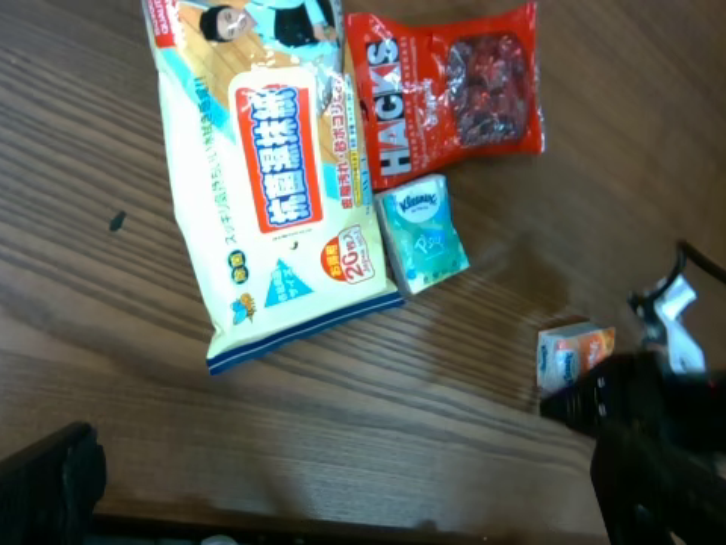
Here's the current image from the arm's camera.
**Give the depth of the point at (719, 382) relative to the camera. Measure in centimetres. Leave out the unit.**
33

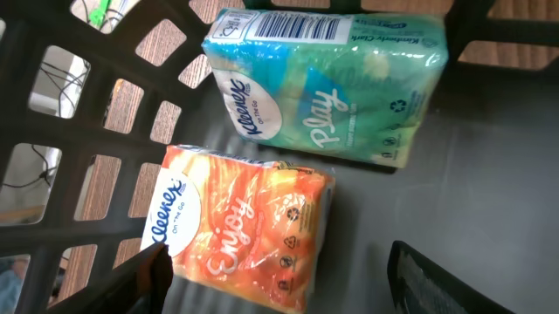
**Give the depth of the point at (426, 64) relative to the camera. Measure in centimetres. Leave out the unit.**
8

